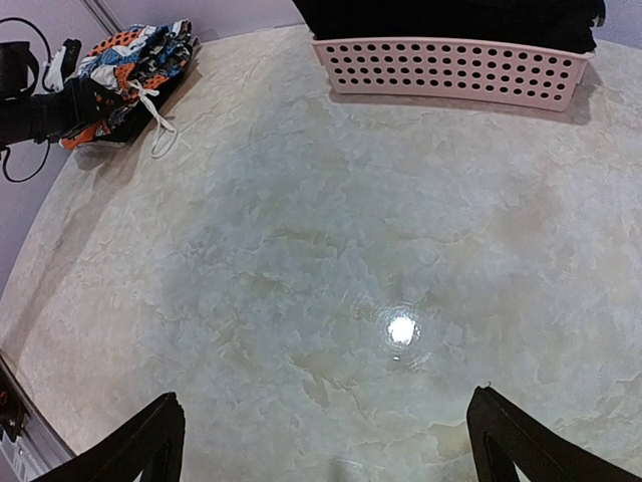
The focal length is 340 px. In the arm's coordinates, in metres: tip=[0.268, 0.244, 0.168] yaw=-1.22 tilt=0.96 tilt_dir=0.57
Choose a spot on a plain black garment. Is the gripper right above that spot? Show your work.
Plain black garment: pixel (554, 24)
Where the gripper would land: (390, 408)
Gap right in the picture ≈ 0.220 m
Gap up in the picture ≈ 0.296 m
Picture right, in the arm's axes = (cos(yaw), sin(yaw)) = (cos(-1.22), sin(-1.22)) = (0.344, -0.939)
Picture up, in the arm's axes = (-sin(yaw), cos(yaw)) = (0.939, 0.344)
Move = gap right · picture right + gap up · picture up = 0.220 · (0.344, -0.939) + 0.296 · (0.939, 0.344) = (0.354, -0.105) m
Goal = tip + move = (0.268, 0.244) + (0.354, -0.105) = (0.622, 0.139) m
Length of the move = √(0.354² + (-0.105)²) = 0.369 m
Lined up (within 0.02 m)? 0.369 ≥ 0.02, so no
